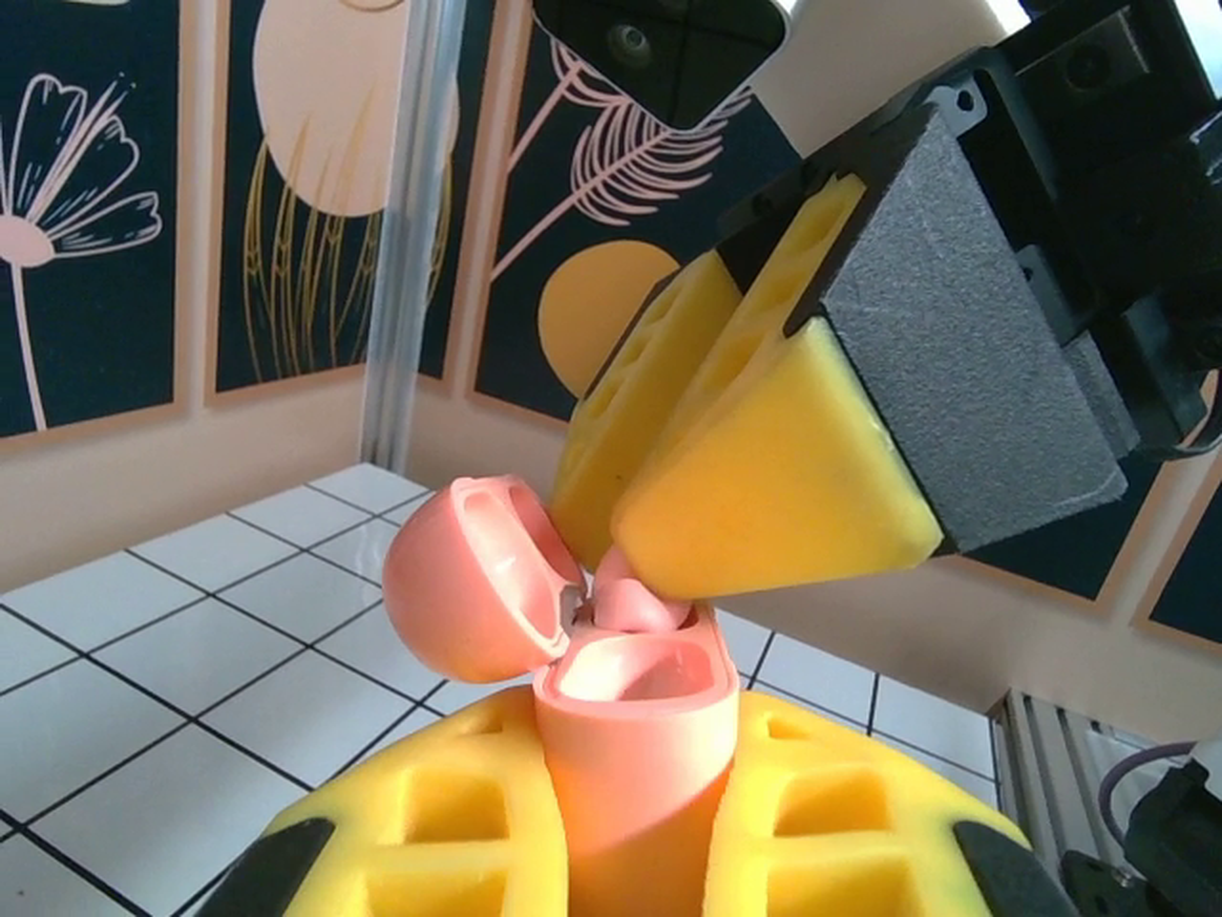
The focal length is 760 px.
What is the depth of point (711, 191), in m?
0.717
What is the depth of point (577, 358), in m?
0.811
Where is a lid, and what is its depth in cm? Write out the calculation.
Pixel: (482, 574)
Opposite edges: (429, 501), (531, 669)
Apparent span = √((531 - 429)² + (669 - 501)²) = 197 px
True span ≈ 2.0 cm
Distance from the camera = focal length × true span / apparent span = 760 × 2.0 / 197 = 7.7 cm
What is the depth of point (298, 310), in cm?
74.0
